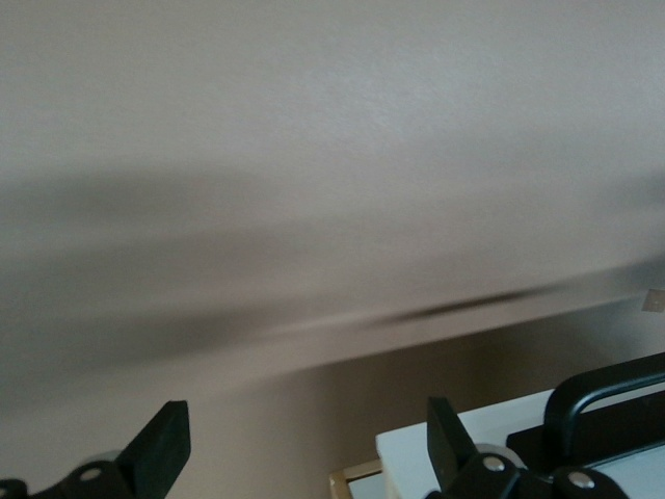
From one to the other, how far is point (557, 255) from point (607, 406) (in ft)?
0.533

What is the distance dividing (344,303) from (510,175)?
0.550ft

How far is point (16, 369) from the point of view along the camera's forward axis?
26.4cm

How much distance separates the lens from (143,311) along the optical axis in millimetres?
275

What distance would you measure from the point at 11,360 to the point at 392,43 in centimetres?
32.8

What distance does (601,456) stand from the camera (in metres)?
0.199

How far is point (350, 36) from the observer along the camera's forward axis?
0.263 metres

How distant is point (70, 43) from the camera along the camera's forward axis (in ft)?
0.739

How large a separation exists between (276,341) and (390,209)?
0.432 feet

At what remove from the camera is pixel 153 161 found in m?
0.252

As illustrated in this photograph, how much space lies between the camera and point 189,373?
0.971ft

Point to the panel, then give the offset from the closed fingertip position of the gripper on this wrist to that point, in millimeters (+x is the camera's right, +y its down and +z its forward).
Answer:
(500, 437), offset (98, 36, 50)

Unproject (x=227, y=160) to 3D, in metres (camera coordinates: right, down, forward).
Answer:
(-0.071, -0.061, 0.264)

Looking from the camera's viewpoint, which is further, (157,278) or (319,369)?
(319,369)

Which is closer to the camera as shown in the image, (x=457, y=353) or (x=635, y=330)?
(x=457, y=353)

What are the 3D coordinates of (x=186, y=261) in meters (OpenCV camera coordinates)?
(-0.102, 0.005, 0.274)

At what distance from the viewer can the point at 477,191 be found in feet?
1.042

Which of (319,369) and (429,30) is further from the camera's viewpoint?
(319,369)
